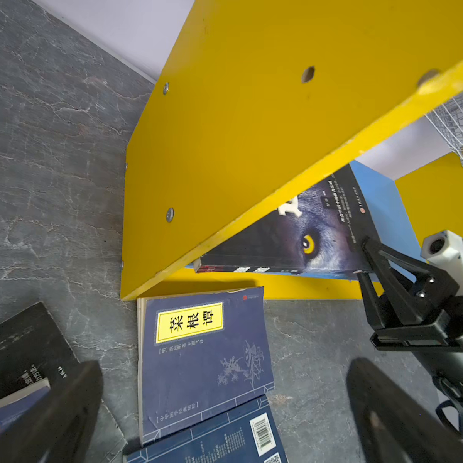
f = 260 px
### Going to the black book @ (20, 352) and then back again, does the gripper move rightward first, in the camera's view?
No

### Would shifting the gripper to the right, as the camera sees it, shrink its sideways misalignment with the black book?
No

